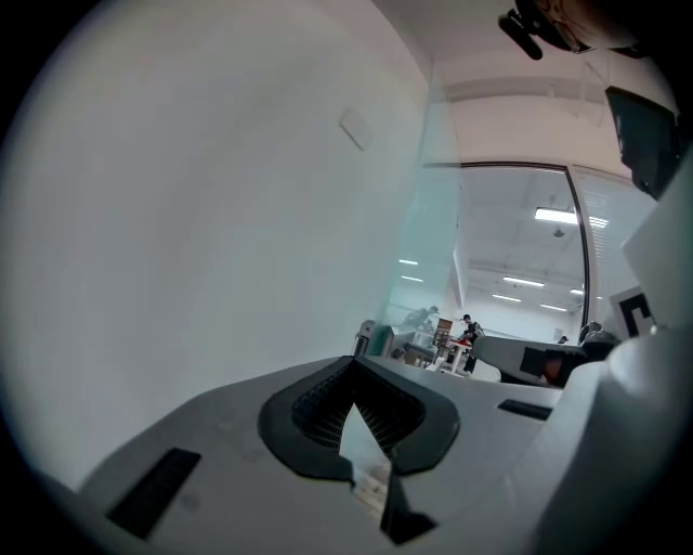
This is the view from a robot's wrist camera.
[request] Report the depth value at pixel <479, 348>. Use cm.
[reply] Roughly 14.7 centimeters.
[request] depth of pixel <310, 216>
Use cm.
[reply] Depth: 29.5 centimeters.
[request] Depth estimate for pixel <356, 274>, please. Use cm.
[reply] 41.9 centimeters from the camera.
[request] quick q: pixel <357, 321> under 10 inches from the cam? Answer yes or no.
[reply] no
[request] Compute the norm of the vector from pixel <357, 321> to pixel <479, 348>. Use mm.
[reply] The distance is about 337 millimeters.
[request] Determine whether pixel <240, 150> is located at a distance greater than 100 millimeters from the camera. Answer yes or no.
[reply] yes
